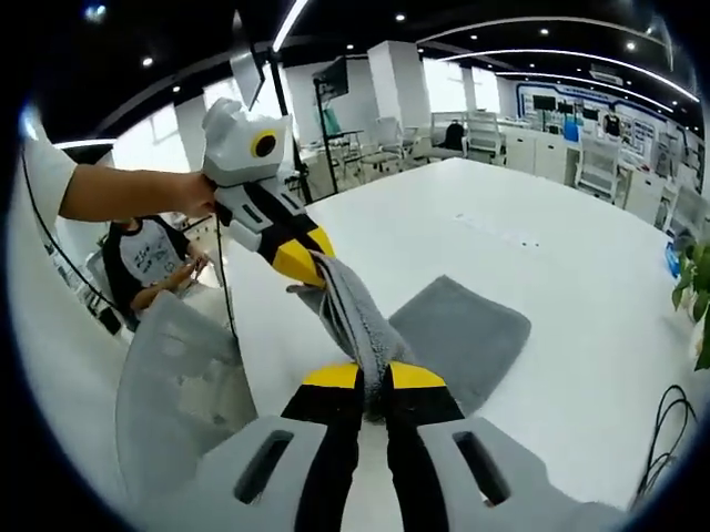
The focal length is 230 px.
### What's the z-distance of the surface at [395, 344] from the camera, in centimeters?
12.9 cm

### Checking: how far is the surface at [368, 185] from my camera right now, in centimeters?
94.9 cm

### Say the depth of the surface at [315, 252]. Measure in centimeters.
19.9 cm

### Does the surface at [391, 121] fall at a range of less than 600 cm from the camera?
yes

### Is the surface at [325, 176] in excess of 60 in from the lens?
yes

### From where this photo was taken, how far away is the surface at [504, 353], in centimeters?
26.5 cm

